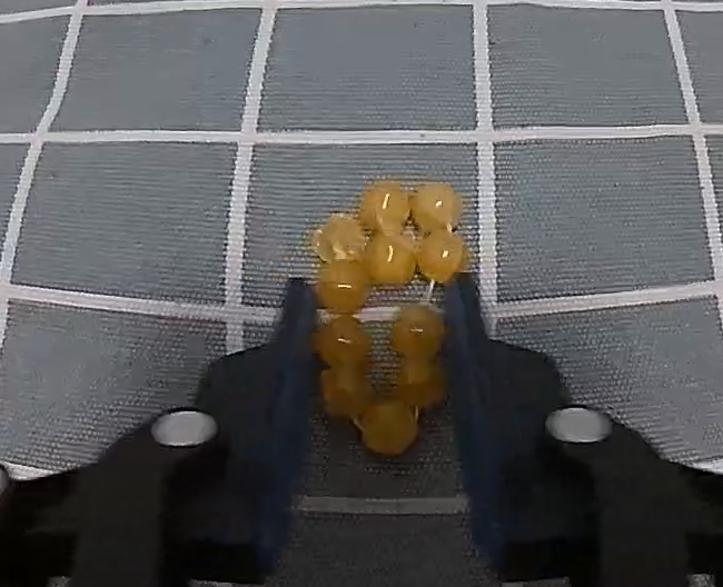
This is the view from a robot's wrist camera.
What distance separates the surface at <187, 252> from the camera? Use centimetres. Its depth is about 13.2 cm.
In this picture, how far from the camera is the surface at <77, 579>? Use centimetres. About 6.0 cm.
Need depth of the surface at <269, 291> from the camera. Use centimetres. I'd estimate 12.9 cm.
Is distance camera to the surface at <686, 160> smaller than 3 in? No.
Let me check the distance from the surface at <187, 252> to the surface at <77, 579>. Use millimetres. Approximately 81 mm.
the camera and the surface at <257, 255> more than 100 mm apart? Yes.
